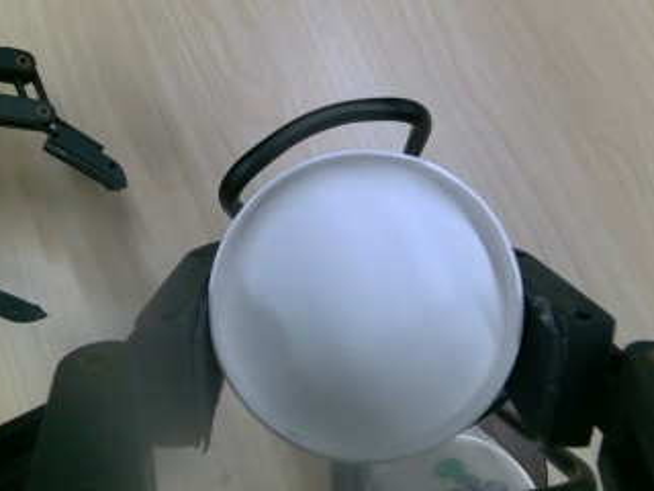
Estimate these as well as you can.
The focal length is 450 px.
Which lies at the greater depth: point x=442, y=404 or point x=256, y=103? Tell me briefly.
I'd go with point x=256, y=103.
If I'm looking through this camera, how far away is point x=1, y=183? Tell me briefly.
Roughly 25.6 centimetres from the viewpoint.
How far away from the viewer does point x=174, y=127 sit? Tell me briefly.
About 25.9 centimetres.
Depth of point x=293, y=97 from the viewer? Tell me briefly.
I'd estimate 26.0 centimetres.
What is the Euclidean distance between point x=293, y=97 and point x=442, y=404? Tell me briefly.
roughly 22.0 centimetres
